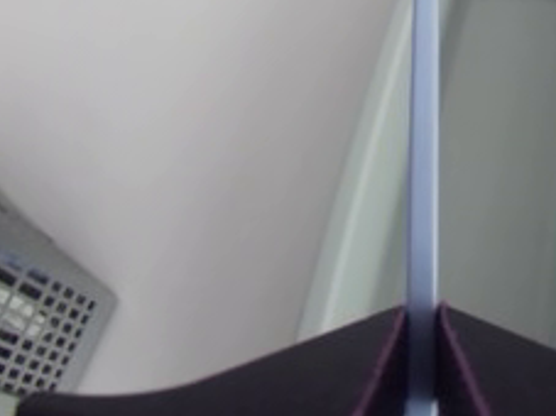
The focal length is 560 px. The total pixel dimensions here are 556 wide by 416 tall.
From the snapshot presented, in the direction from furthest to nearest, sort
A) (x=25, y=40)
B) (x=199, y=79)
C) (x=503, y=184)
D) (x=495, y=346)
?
(x=25, y=40) → (x=199, y=79) → (x=503, y=184) → (x=495, y=346)

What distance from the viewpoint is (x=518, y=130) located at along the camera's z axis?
0.222 metres

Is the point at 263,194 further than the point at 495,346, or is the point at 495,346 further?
the point at 263,194

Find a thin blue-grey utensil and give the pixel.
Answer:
[420, 128]

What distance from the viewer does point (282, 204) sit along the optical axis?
250mm

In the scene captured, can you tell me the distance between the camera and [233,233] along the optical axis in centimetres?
25.3

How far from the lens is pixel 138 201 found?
0.925 ft

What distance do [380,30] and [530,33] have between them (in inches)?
3.08

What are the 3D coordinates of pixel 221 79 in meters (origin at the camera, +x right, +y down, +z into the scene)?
(-0.033, -0.069, 0.301)

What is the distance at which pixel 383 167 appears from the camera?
0.632ft

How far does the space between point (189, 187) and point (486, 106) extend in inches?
5.76

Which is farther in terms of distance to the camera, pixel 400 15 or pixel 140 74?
pixel 140 74

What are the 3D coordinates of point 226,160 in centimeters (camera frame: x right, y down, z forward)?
(-2.6, -2.3, 27.3)

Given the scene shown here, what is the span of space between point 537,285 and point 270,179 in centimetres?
12.8

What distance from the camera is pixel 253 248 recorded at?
245 millimetres

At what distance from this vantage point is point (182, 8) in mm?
346

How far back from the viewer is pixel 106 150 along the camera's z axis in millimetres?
308

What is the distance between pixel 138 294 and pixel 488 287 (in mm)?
157
